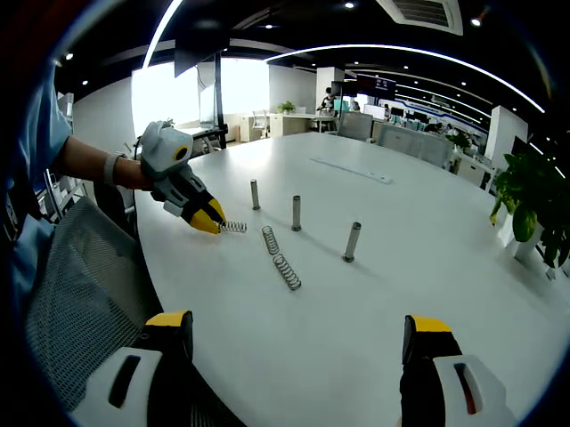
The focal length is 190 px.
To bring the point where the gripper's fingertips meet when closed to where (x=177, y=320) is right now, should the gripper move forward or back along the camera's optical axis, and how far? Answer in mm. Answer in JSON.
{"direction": "back", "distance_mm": 46}

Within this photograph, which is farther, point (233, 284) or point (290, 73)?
point (290, 73)

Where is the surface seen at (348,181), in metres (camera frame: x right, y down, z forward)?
(0.150, -0.123, 0.482)

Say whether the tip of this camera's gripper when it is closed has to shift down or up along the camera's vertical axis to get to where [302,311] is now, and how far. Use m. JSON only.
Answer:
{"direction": "down", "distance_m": 0.032}

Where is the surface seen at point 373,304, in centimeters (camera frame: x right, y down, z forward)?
(9.5, 9.2, 19.6)

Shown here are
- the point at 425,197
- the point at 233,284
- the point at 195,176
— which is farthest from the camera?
the point at 425,197

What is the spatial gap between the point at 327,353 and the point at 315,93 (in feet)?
21.409

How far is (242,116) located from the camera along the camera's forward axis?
4.060 m

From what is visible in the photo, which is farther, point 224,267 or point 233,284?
point 224,267

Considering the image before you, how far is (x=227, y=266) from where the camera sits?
0.243 metres

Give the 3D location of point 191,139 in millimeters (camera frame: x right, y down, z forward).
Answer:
(-149, -128, 226)

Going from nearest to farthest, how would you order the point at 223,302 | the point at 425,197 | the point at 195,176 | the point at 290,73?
1. the point at 223,302
2. the point at 195,176
3. the point at 425,197
4. the point at 290,73

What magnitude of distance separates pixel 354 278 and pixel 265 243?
0.448 ft

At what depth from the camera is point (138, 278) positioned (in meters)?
0.226

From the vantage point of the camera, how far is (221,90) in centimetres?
80.7

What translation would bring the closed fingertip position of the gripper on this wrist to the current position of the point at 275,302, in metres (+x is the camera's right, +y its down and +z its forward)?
(-0.023, 0.024, 0.077)

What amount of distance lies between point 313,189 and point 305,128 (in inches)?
156.88

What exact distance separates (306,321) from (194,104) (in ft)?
15.702

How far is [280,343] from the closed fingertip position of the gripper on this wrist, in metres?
0.068

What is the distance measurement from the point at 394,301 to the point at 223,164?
639 mm

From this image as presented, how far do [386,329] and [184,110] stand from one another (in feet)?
15.725

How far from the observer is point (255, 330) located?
17.3 cm

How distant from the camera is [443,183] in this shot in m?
0.546

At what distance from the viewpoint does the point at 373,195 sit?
422 mm

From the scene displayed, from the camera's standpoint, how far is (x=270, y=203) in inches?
14.99

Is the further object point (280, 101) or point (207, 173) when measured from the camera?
point (280, 101)

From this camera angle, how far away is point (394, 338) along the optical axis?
15.7 cm
